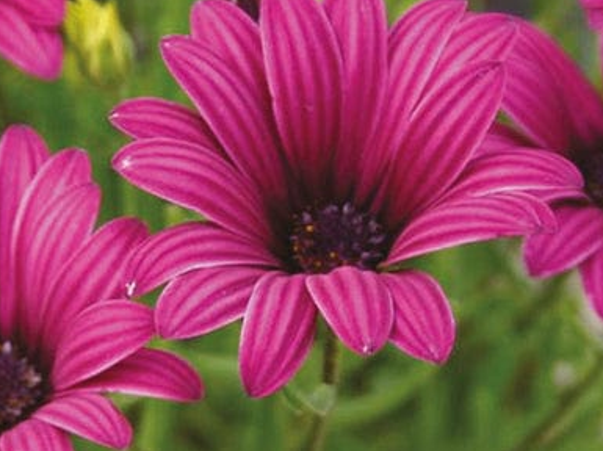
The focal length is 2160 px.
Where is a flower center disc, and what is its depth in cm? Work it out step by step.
Pixel: (337, 238)
Edges: (288, 238), (389, 238)
Span in the image = 389 - 288 = 101 px
Actual span ≈ 1.4 cm
Depth = focal length × actual span / span in the image = 2160 × 1.4 / 101 = 29.9 cm
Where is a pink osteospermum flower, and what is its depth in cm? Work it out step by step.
Pixel: (326, 171)
Edges: (138, 287), (511, 39)
Span in the image = √((511 - 138)² + (287 - 39)²) = 448 px
Actual span ≈ 5.8 cm
Depth = focal length × actual span / span in the image = 2160 × 5.8 / 448 = 28.0 cm
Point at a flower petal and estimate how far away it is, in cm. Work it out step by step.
Pixel: (276, 332)
Edges: (259, 396), (292, 274)
Span in the image = √((292 - 259)² + (396 - 274)²) = 126 px
Actual span ≈ 1.5 cm
Depth = focal length × actual span / span in the image = 2160 × 1.5 / 126 = 25.7 cm
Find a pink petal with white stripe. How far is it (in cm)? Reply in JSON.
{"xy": [301, 75], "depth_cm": 28.3}
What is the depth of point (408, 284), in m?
0.265
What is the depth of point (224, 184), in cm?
27.6
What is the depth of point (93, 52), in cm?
32.8
